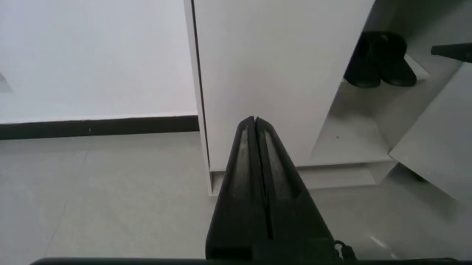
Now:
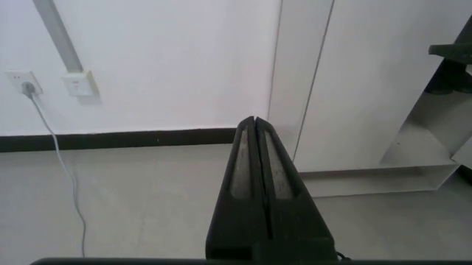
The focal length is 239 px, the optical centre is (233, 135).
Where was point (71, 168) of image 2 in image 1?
out of view
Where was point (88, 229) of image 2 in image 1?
out of view
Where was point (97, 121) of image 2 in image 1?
[13, 109]
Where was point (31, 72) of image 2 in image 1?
out of view
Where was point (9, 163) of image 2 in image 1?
out of view
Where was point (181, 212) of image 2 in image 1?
[99, 210]
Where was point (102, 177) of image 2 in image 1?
[22, 170]
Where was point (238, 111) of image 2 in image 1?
[170, 98]
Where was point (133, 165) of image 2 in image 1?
[58, 158]
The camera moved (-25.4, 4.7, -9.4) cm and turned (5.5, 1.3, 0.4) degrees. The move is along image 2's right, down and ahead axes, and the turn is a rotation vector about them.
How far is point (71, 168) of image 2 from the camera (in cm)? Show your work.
Same point in image 1: out of view, so can't triangulate
Depth ≈ 87.7 cm
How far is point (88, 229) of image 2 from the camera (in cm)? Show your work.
Same point in image 1: out of view, so can't triangulate
Depth ≈ 73.8 cm
